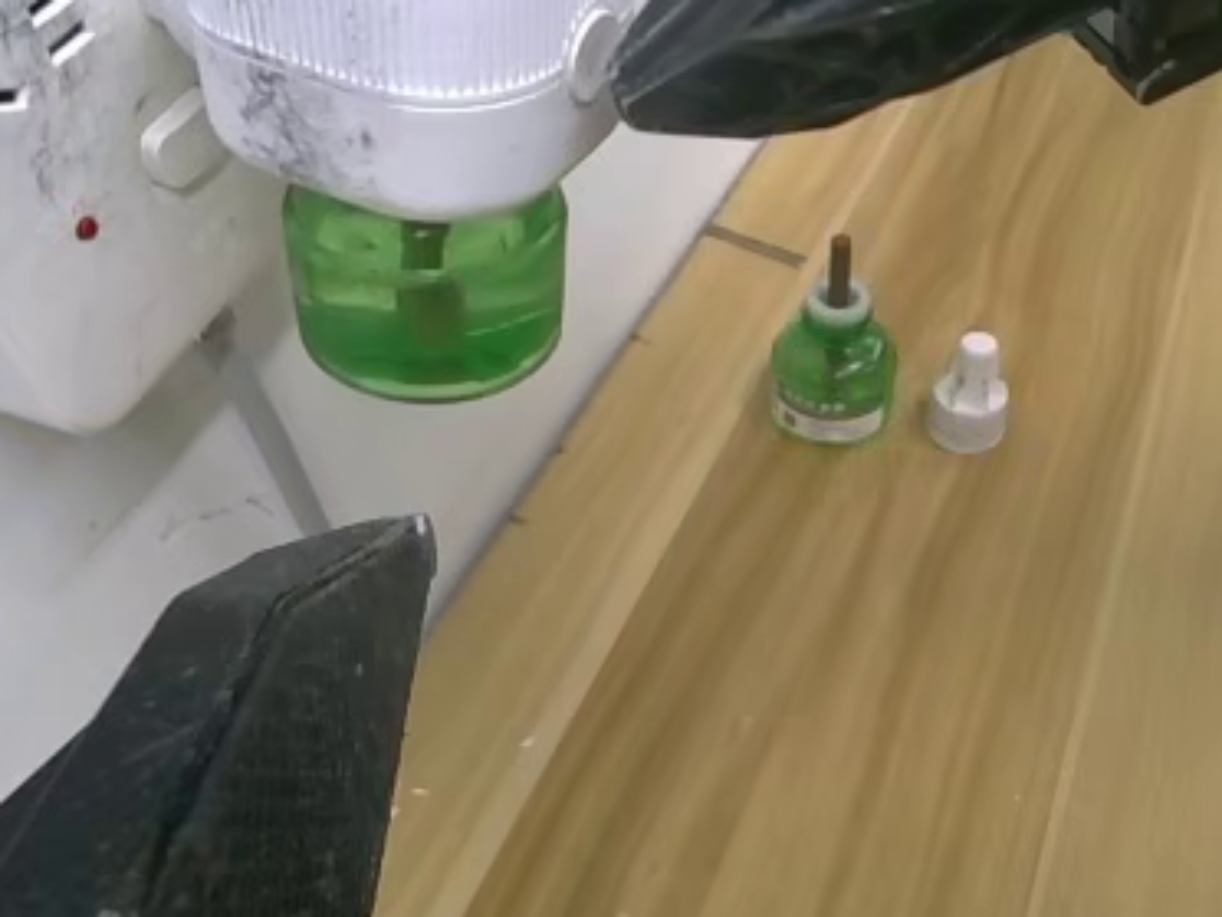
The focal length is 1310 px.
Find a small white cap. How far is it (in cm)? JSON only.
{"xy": [964, 412], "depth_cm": 44.0}
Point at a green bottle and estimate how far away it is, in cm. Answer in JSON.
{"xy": [832, 356], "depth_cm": 43.6}
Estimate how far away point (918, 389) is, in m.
0.472
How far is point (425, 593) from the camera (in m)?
0.103
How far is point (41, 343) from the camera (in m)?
0.205
